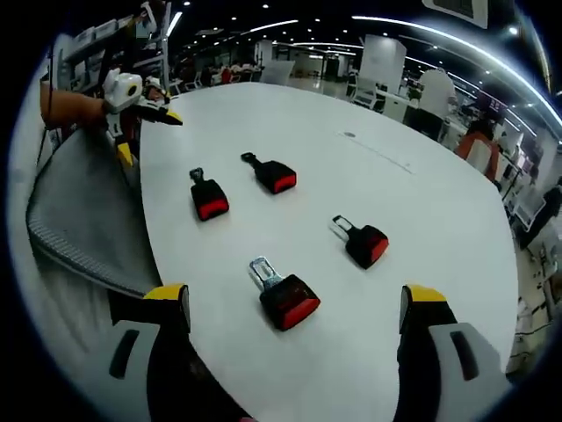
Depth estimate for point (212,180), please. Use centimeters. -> Close to 29.9 cm.
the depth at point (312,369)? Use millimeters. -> That's 139 mm.
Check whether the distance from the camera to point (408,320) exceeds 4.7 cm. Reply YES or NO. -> YES
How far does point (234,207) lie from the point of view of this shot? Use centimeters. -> Maybe 29.7 cm.
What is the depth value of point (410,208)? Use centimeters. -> Roughly 33.6 cm.
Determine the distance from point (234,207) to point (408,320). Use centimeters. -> Just about 28.0 cm.
